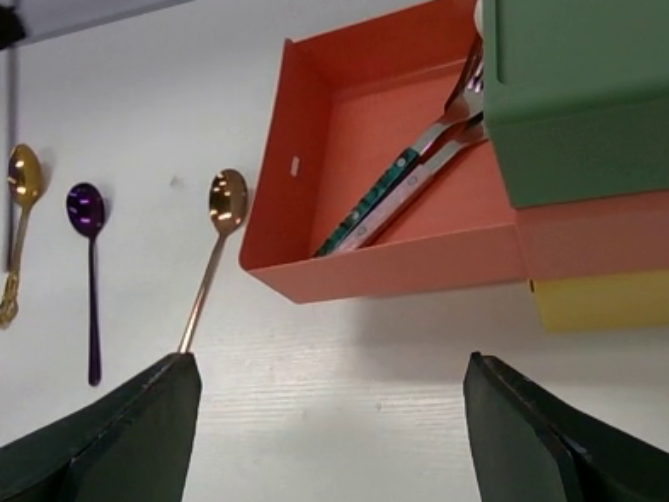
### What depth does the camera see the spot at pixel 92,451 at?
8.8 cm.

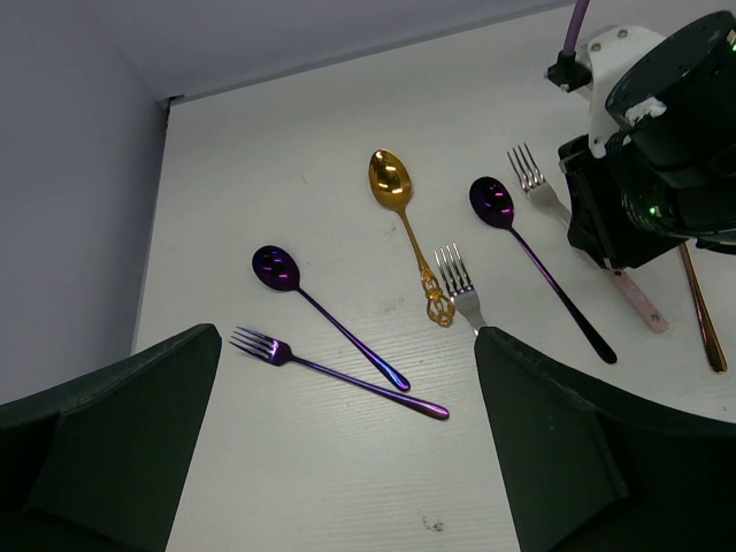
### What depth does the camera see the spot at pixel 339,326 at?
42.9 cm.

